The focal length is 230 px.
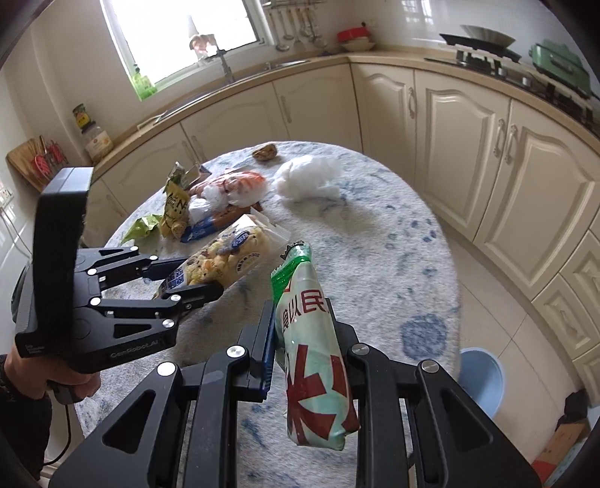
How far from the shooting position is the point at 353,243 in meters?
0.21

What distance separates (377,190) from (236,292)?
0.19m

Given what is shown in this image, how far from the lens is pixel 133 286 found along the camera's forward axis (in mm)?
255

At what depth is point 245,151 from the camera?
1.381 feet

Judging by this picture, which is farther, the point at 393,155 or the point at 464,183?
the point at 393,155

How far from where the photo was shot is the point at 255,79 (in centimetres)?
77.1

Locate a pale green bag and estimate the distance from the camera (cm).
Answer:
[315,356], 7.3 cm

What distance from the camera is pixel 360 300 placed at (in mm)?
175

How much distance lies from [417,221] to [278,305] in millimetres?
176

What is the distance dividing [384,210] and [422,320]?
12.3 centimetres

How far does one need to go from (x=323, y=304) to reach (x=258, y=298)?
119 mm

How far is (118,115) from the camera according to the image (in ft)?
3.03

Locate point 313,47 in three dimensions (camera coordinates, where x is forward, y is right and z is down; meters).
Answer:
(1.166, 0.129, -1.388)

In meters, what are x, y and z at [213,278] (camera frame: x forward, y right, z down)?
(0.171, -0.063, 0.025)

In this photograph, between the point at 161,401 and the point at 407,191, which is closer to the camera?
the point at 161,401

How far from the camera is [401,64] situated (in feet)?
2.06

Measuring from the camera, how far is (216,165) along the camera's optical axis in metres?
0.41

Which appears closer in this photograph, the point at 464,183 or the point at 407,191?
the point at 407,191

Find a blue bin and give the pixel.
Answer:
[483, 379]
